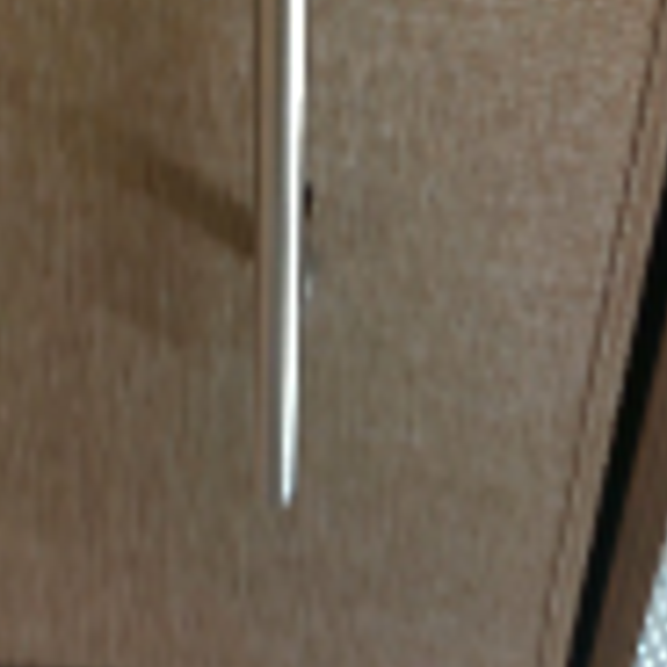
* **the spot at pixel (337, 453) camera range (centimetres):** 28
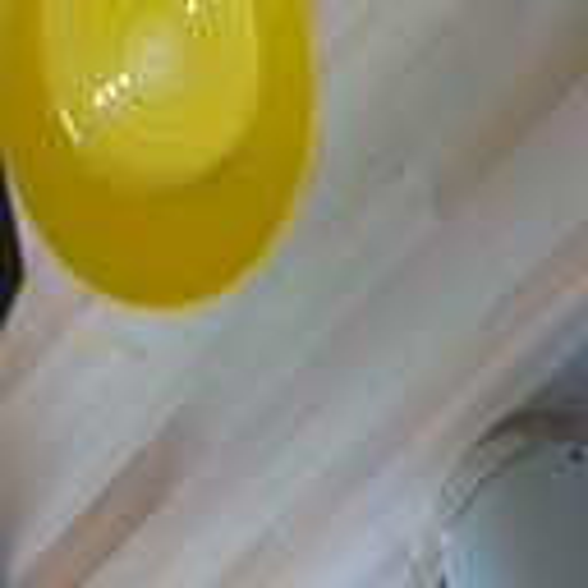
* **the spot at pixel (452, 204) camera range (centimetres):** 32
